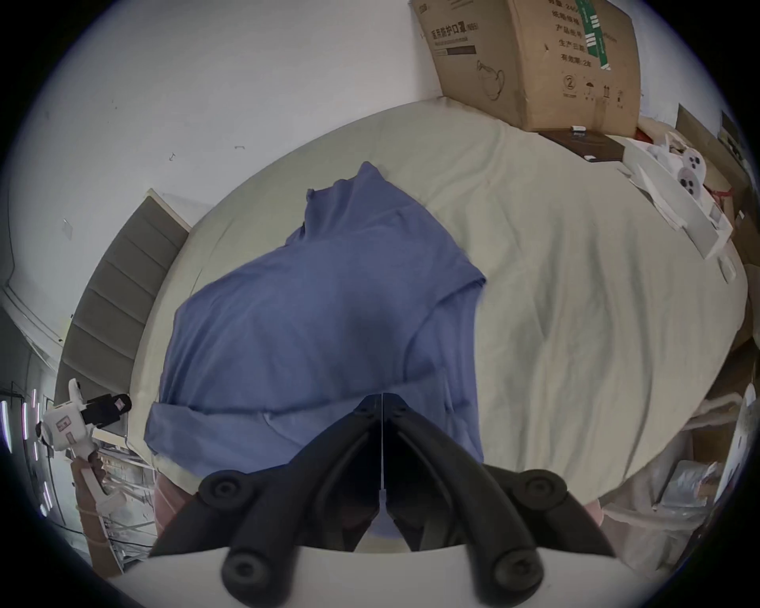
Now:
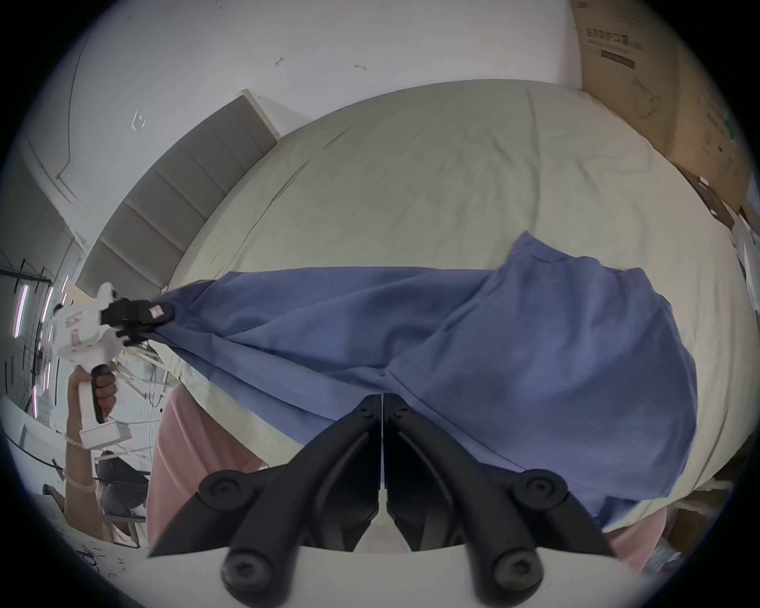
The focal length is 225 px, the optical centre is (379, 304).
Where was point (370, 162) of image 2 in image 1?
[239, 262]
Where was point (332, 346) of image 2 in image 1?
[223, 426]
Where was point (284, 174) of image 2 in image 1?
[190, 279]
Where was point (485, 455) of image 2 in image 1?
hidden
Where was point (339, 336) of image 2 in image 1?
[224, 418]
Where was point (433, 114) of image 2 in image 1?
[290, 189]
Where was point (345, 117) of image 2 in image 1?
[234, 203]
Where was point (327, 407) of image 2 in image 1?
[227, 464]
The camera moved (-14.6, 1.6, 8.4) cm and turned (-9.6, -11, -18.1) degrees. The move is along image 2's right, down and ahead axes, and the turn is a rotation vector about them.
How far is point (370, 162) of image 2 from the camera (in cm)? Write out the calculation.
Match in image 1: (239, 262)
Lens distortion: too large to triangulate
Depth ≈ 34.7 cm
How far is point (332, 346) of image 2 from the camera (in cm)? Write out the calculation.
Match in image 1: (223, 426)
Lens distortion: too large to triangulate
Depth ≈ 18.4 cm
